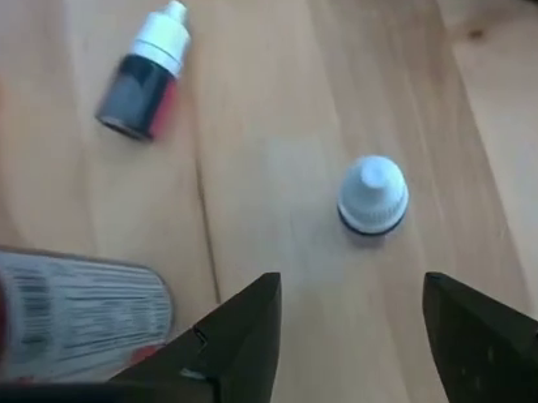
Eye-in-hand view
how far to the white cap at (372, 200) from the fingertips
[mm] Tell me briefly.
It measures 26 mm.
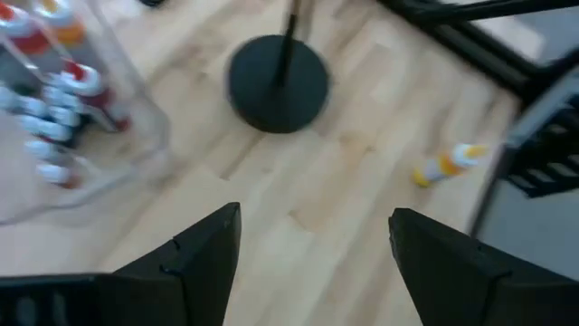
how far to the white cap at (65, 116) from the fingertips
[mm] Tell me briefly.
It measures 357 mm.
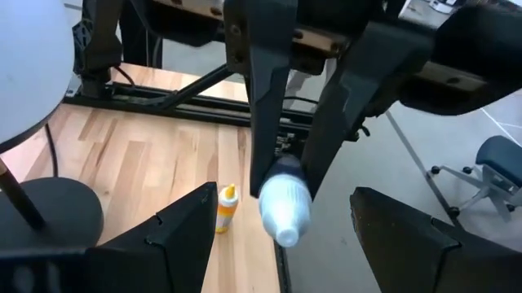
how far to the white cap at (285, 198) from the fingertips
[mm] Tell me briefly.
It measures 28 mm.
